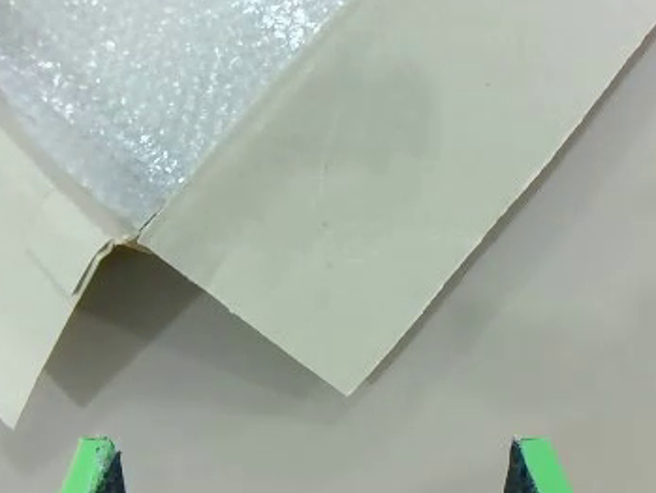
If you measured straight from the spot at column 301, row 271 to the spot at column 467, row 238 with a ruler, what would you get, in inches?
Approx. 3.0 in
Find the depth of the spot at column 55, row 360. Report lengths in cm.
Approx. 35.7 cm
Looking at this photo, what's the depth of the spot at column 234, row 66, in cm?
Approx. 36.4 cm
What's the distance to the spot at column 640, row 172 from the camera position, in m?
Approx. 0.351 m
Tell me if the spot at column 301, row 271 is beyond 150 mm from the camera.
Yes
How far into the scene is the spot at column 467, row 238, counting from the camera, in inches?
Approx. 12.0 in
